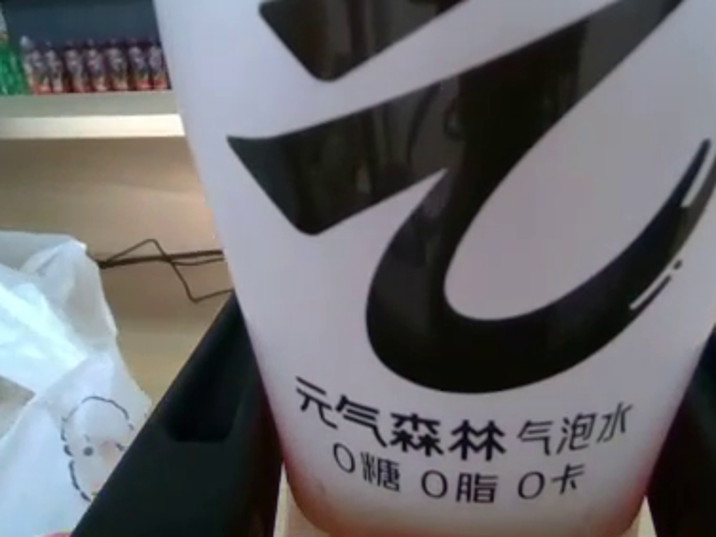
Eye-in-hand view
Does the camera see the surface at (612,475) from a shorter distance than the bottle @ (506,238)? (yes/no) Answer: No
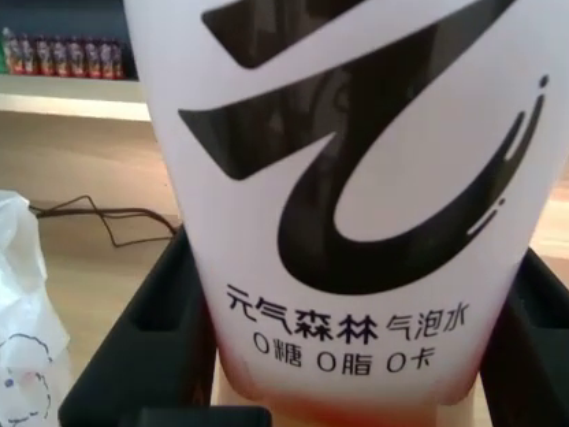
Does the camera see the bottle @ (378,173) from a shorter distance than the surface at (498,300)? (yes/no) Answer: Yes
